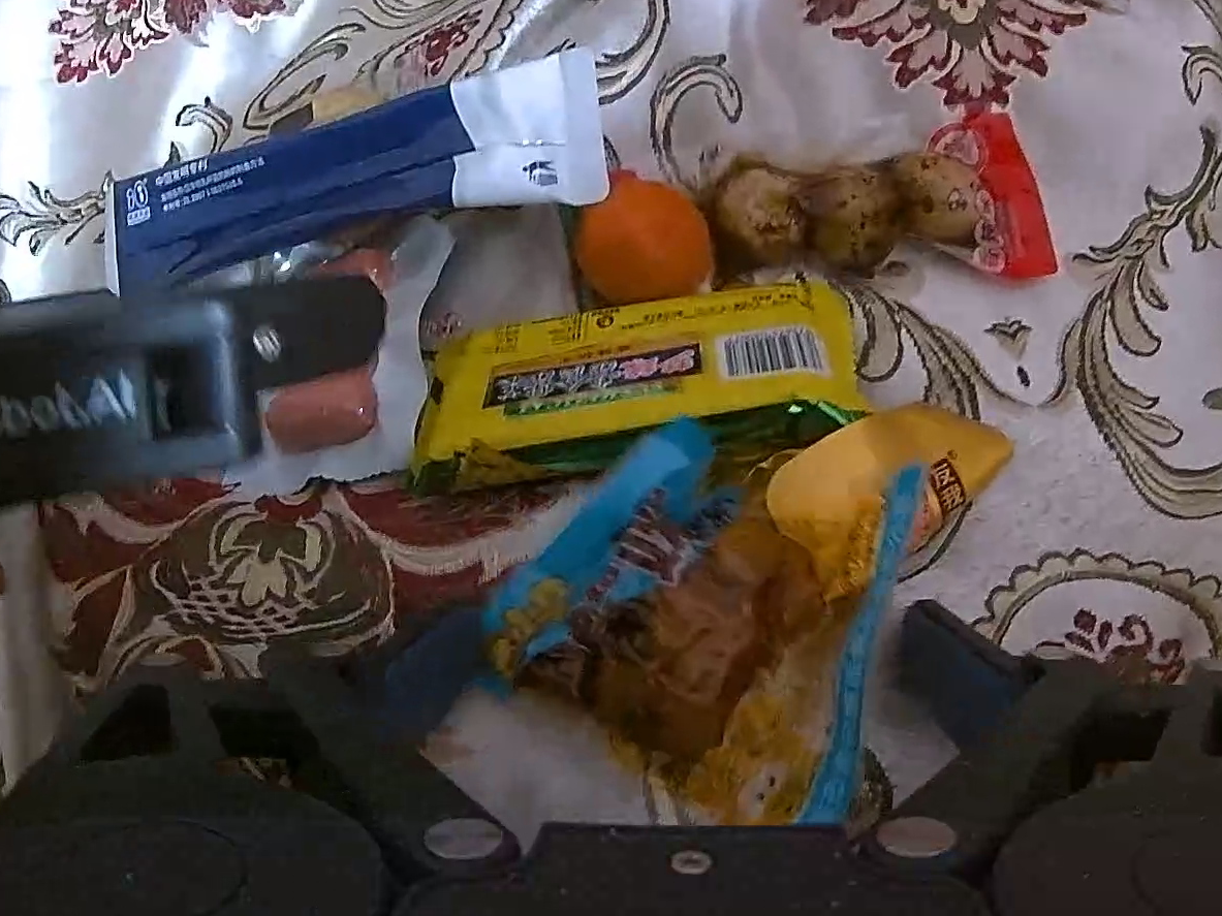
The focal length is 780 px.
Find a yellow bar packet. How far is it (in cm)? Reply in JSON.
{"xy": [536, 401], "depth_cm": 17.5}
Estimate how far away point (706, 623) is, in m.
0.122
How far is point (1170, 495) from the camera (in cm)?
15.8
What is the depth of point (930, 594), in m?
0.150
